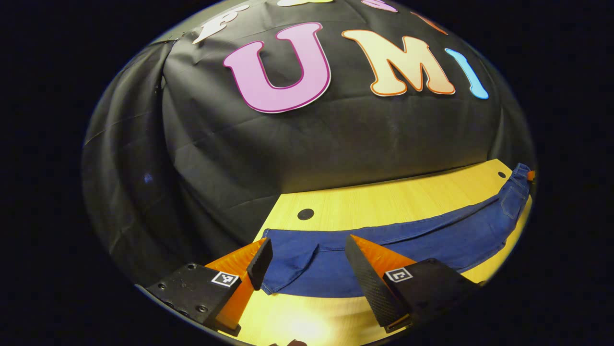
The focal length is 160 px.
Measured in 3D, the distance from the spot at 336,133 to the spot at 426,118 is twelve inches.
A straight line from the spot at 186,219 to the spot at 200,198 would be six inches long.
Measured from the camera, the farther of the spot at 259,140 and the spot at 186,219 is the spot at 186,219.
